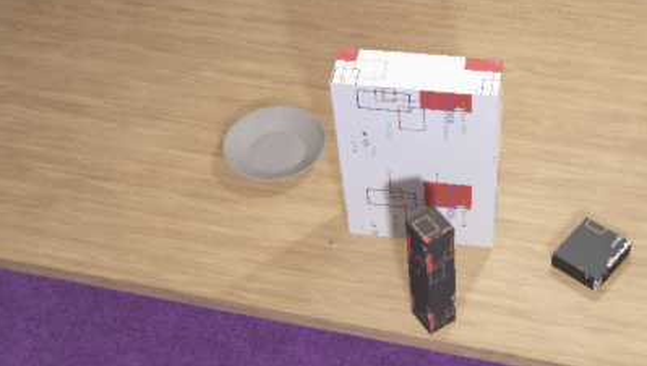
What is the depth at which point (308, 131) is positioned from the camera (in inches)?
65.82

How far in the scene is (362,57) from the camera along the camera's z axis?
1.36 meters

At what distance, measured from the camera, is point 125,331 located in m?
2.22

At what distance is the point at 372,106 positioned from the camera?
1.35m

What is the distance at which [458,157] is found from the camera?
4.546 ft

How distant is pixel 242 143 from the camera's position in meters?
1.67

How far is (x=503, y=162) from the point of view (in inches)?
63.28

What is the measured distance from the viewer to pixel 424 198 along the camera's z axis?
145.8 centimetres

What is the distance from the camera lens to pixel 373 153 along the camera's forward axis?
141.2 cm
